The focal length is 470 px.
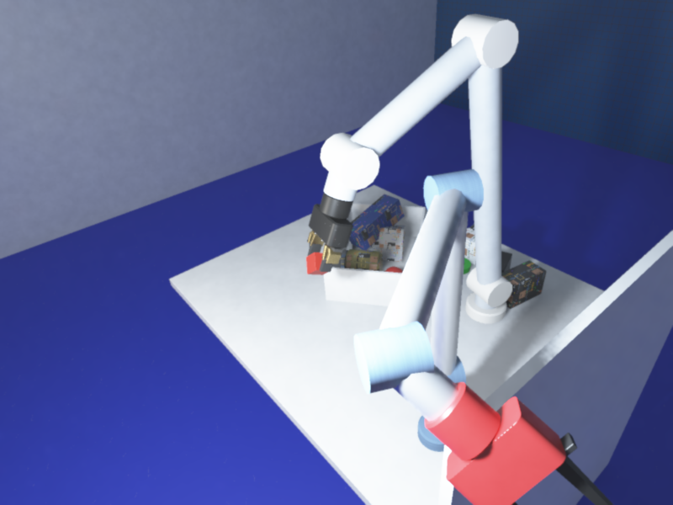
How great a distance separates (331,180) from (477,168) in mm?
348

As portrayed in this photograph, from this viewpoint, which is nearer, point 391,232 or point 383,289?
point 383,289

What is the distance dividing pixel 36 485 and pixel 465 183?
189.3 cm

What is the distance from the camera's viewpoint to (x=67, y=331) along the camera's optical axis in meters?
2.388

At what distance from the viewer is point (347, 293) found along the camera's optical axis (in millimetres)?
1387

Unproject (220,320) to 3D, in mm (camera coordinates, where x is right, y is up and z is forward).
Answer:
(-336, -197, 1379)

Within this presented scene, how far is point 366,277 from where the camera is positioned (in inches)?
52.65

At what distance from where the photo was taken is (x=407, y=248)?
1.607 m

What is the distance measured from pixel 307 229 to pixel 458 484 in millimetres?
1335

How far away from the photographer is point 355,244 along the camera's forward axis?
4.985 ft

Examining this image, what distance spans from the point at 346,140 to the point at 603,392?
0.772m

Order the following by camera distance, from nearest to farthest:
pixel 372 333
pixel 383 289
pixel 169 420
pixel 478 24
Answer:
pixel 372 333 → pixel 478 24 → pixel 383 289 → pixel 169 420

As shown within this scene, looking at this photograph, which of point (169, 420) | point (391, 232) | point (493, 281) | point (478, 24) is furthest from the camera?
point (169, 420)

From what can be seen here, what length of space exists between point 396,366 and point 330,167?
513 mm

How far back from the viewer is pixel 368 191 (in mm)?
1967

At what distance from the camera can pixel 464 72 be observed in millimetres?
872

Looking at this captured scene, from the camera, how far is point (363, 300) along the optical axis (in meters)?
1.390

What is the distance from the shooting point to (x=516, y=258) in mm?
1527

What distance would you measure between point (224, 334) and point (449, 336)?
0.718 m

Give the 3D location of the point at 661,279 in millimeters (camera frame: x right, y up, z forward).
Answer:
(634, -53, 925)

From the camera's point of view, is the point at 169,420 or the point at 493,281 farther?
the point at 169,420

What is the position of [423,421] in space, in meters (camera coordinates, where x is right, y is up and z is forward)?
(0.187, -0.363, 1.021)
